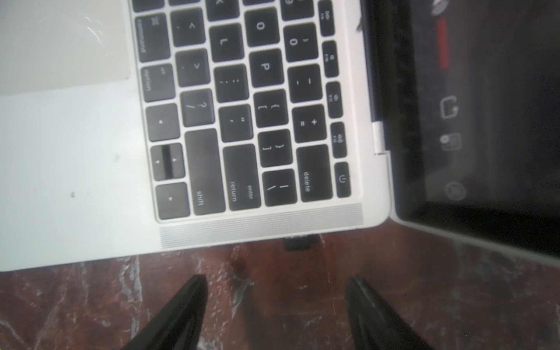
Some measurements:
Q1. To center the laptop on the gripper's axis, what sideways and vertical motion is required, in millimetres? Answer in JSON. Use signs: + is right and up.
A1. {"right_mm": -39, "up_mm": 64}

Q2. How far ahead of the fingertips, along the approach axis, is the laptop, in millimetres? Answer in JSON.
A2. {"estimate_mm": 38}

